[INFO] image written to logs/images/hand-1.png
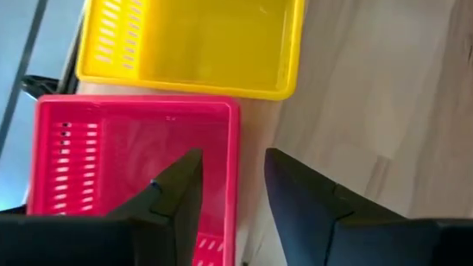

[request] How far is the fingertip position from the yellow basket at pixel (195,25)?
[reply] 181 mm
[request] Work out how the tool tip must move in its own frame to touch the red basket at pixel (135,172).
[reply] left 86 mm; down 89 mm; forward 136 mm
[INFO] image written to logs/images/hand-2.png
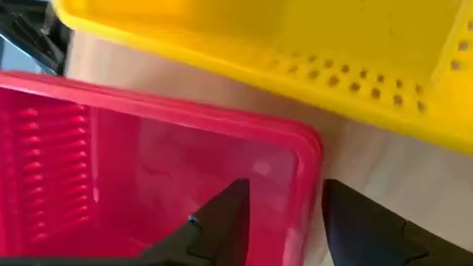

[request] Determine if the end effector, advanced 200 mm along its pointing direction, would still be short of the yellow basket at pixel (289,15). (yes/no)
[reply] no
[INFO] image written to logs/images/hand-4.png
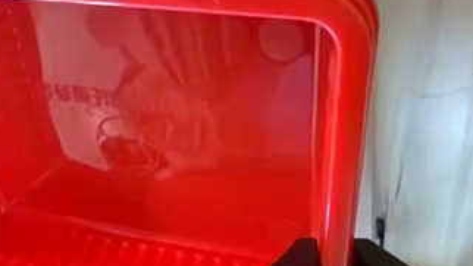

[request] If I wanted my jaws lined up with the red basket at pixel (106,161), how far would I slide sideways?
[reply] left 89 mm
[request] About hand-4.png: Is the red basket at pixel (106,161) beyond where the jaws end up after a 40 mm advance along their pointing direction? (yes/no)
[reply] yes
